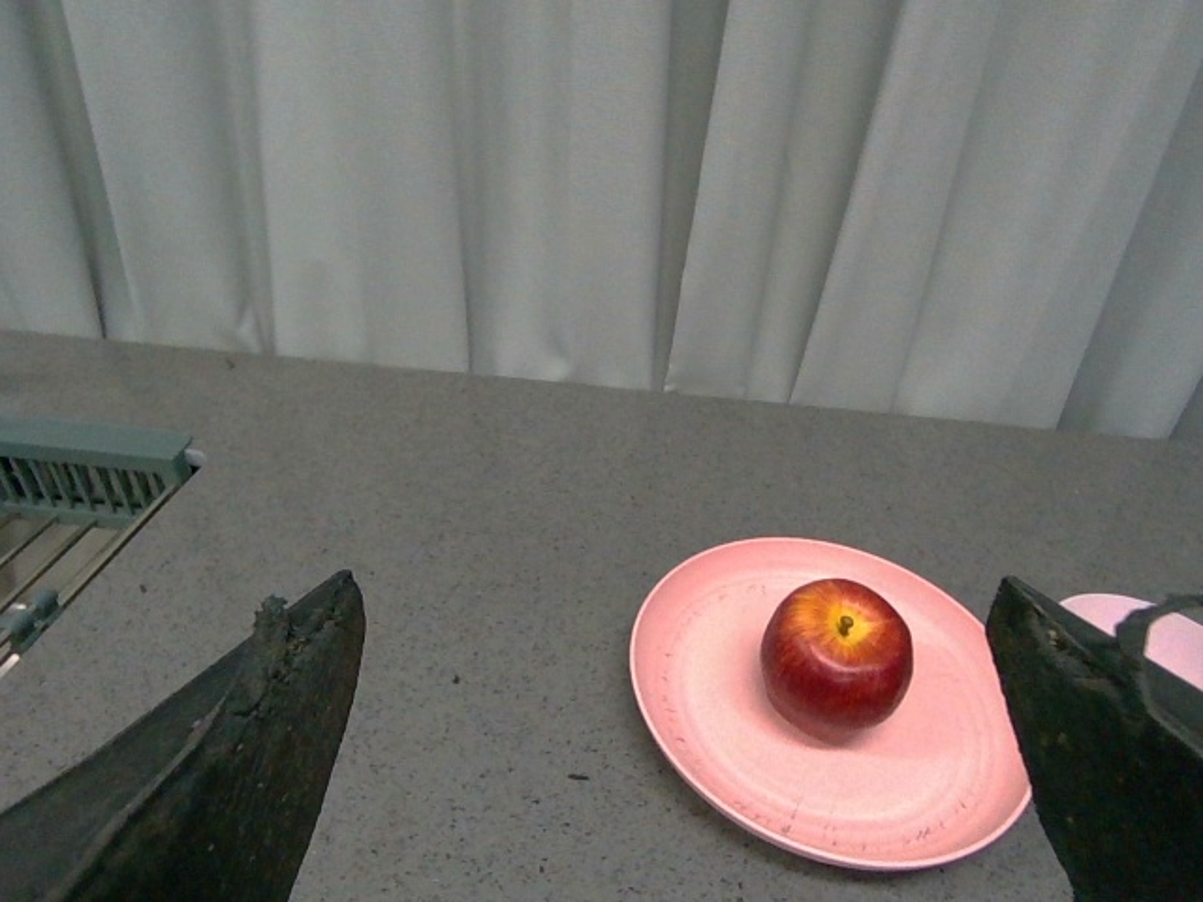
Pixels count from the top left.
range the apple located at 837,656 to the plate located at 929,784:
9.1 centimeters.
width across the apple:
7.5 centimeters.
